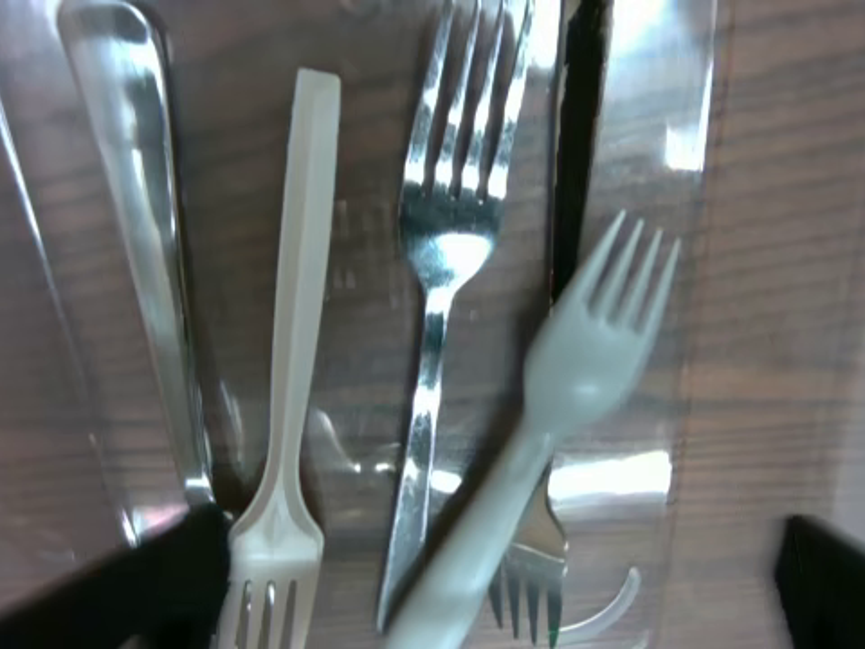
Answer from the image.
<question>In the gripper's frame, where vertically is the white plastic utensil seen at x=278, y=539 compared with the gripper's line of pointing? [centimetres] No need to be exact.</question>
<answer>down: 6 cm</answer>
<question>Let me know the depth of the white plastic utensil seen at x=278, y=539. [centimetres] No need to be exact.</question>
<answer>roughly 17 cm</answer>
